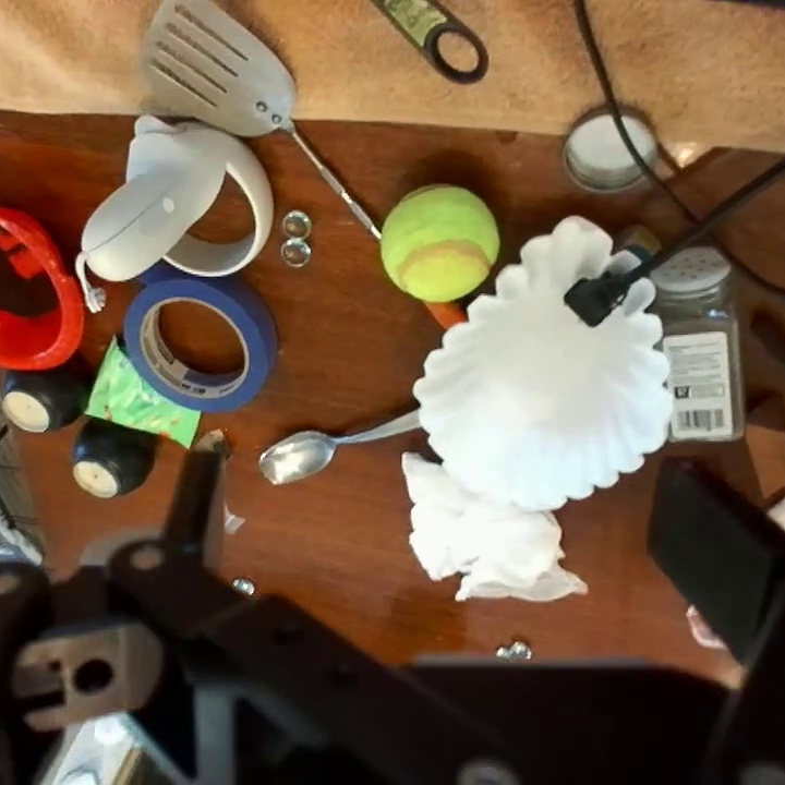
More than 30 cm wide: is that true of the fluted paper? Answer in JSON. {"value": false}
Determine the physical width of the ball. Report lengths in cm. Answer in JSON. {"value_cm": 6.3}
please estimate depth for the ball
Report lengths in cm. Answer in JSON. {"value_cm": 41.6}
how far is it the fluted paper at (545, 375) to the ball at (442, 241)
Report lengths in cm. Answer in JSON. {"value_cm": 11.1}
